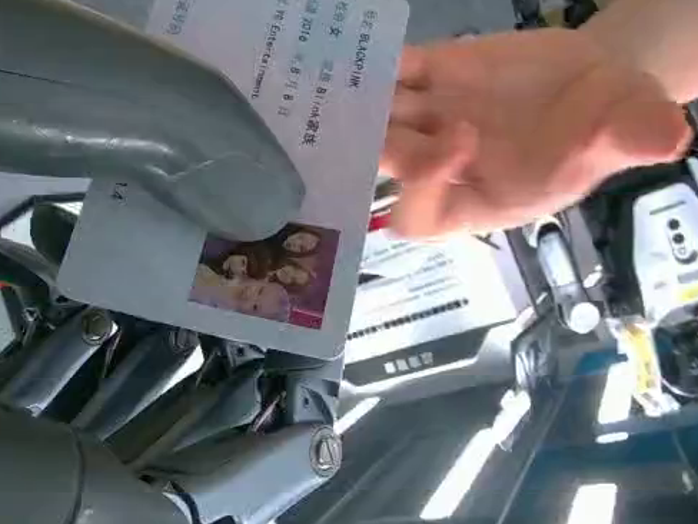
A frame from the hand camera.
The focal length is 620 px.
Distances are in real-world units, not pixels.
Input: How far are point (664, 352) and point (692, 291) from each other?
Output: about 0.21m
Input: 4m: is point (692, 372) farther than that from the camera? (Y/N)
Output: N
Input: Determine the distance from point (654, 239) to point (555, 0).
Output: about 0.84m
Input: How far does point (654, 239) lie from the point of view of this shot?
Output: about 1.78m
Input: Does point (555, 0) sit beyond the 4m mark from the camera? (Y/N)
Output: N
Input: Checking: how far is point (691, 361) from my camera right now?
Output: about 1.89m
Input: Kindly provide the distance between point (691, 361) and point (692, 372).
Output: about 0.03m
